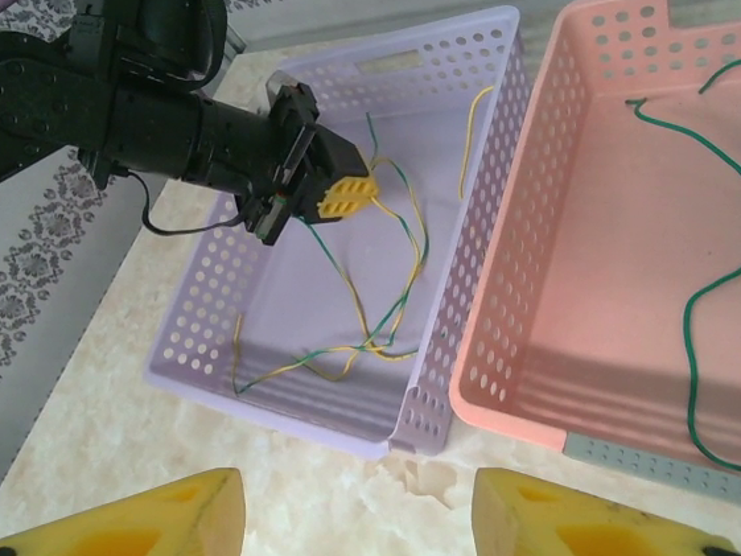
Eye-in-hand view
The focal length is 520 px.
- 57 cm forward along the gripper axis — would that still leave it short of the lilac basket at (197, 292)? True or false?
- false
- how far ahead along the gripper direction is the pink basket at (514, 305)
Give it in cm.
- 23 cm
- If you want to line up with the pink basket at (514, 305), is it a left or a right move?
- right
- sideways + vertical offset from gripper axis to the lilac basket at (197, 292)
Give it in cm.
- 14 cm to the left; 13 cm down
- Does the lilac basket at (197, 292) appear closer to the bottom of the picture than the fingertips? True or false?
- false
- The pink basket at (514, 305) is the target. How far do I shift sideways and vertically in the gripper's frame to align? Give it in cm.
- 10 cm to the right; 8 cm down
